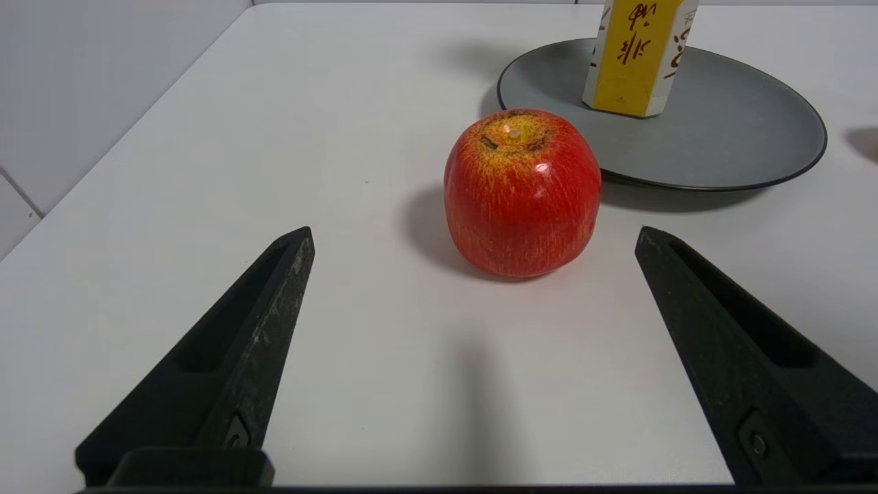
[request] closest to cam between the plate and the red apple?
[reply] red apple
[request] Determine whether the red apple is narrower than 9 centimetres. (Y/N)
[reply] Y
